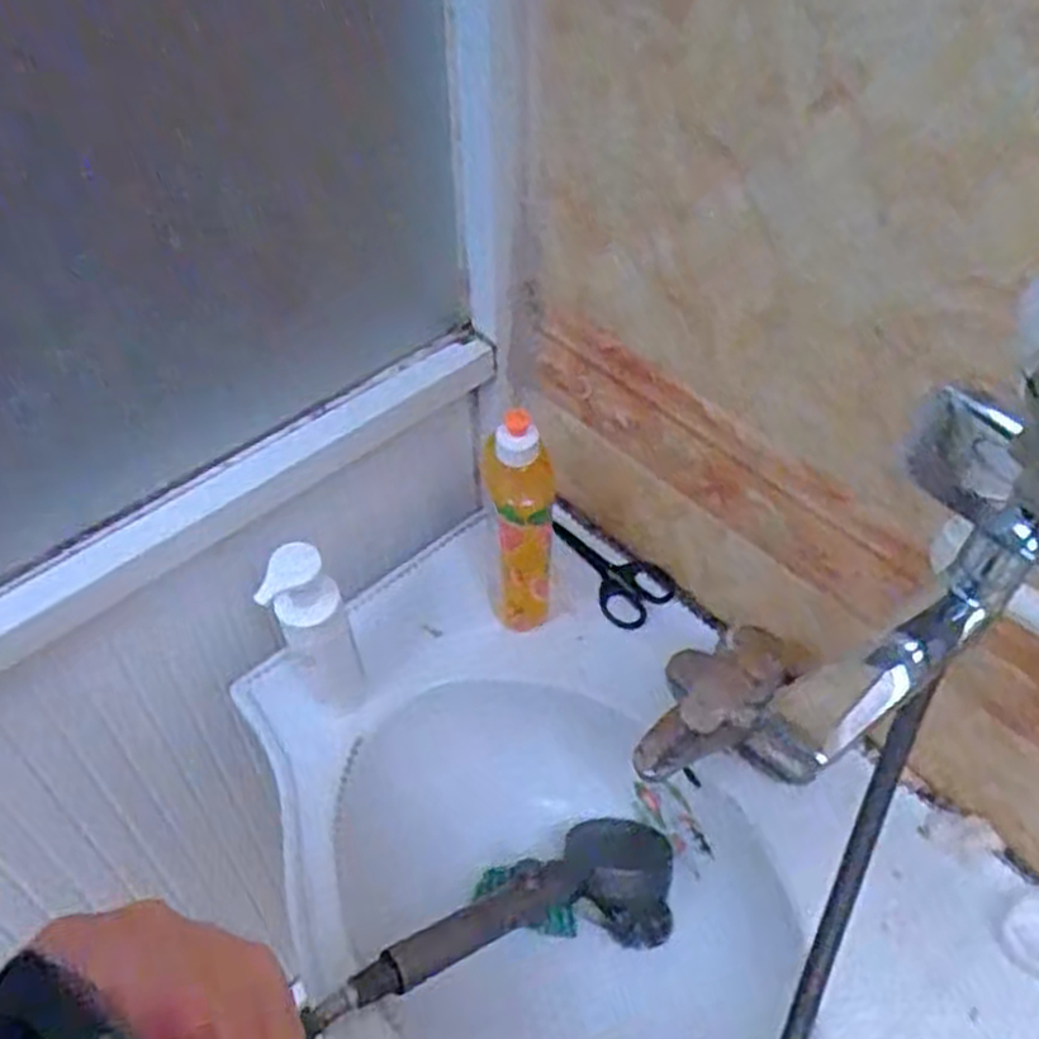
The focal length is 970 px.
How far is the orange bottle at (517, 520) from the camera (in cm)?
71.2
